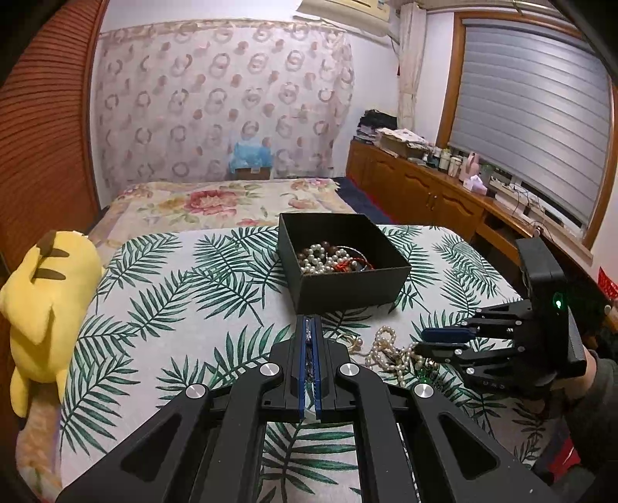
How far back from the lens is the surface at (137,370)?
Roughly 16.0 cm.
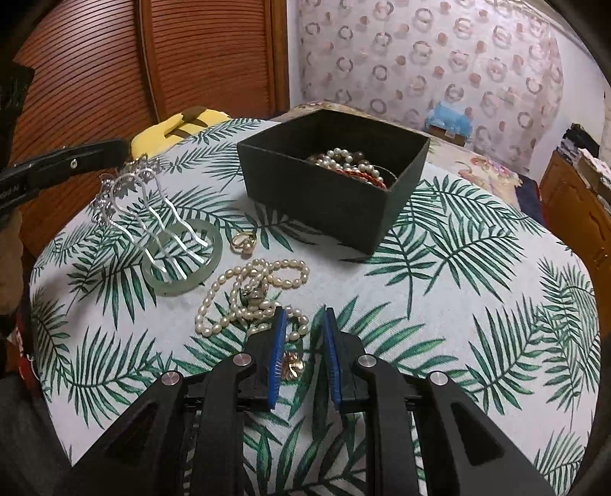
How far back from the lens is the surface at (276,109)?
Roughly 121.5 cm.
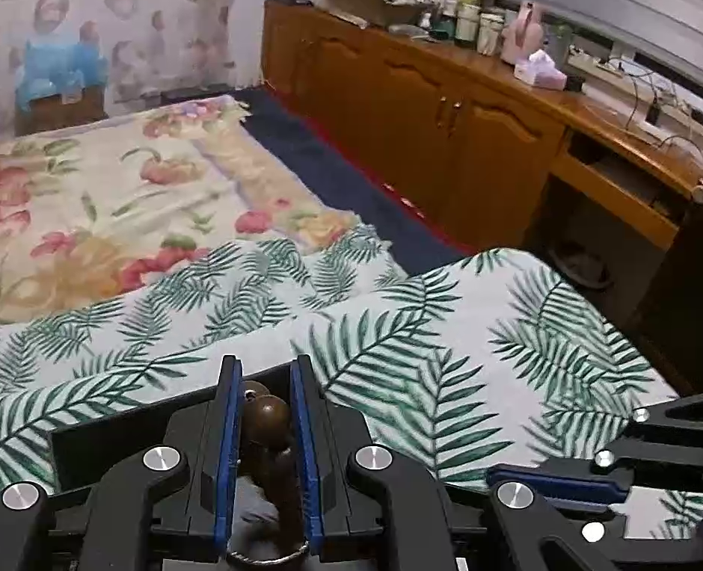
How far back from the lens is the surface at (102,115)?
Roughly 149.0 cm.
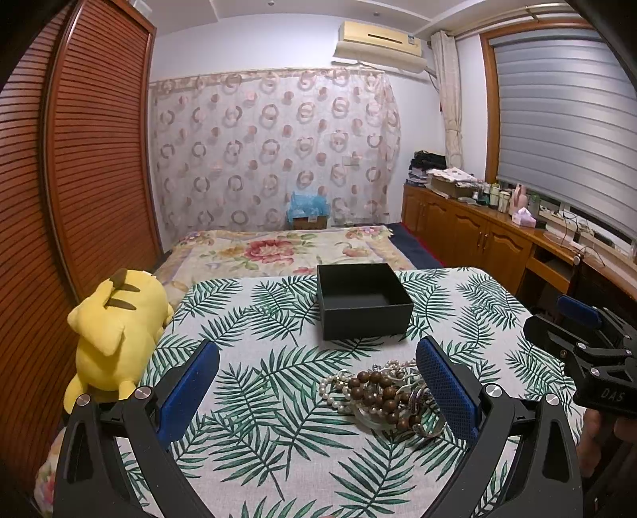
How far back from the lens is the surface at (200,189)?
Roughly 194.2 cm.
